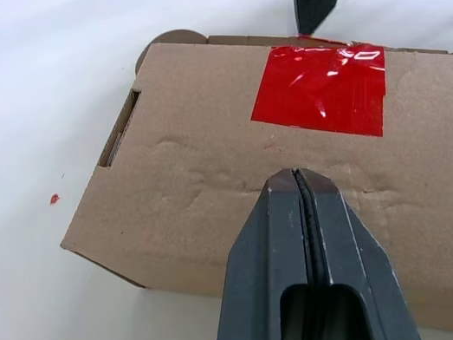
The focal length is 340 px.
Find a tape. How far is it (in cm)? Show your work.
Location: (325, 88)
Edge pixels: (262, 78), (386, 92)
Apparent size = √((386 - 262)² + (92 - 78)²) = 125 px
True size ≈ 4.4 cm
Distance from the camera = focal length · true size / apparent size = 340 · 4.4 / 125 = 12.0 cm
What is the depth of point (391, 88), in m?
0.119
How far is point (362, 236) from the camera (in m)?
0.065
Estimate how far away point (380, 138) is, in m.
0.110
